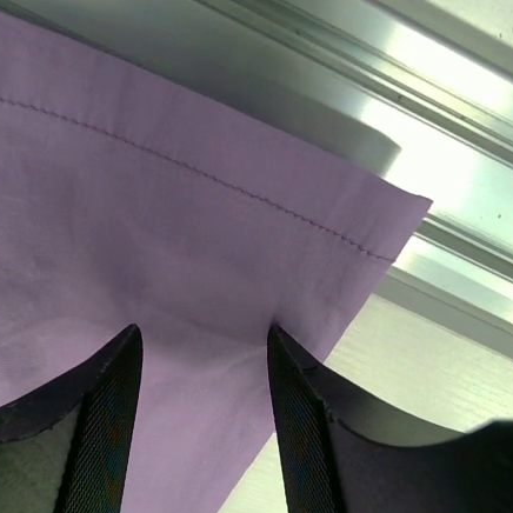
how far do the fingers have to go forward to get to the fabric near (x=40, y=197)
Roughly 2.8cm
